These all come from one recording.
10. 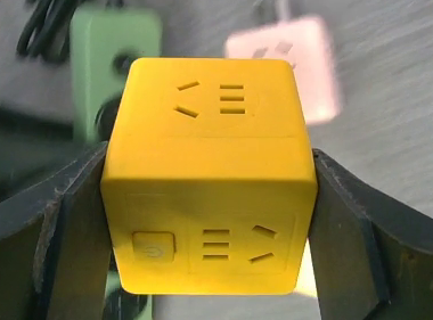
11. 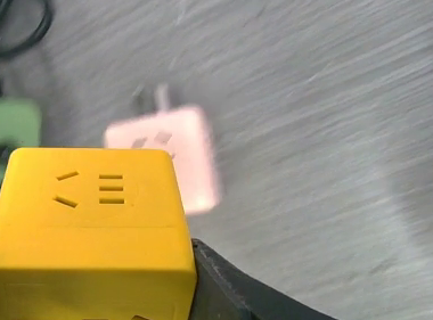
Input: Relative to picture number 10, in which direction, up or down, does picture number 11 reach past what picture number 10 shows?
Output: Up
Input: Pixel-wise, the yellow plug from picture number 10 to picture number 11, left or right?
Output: Left
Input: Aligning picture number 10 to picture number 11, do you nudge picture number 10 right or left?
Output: Left
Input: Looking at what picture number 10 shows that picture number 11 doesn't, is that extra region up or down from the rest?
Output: Down
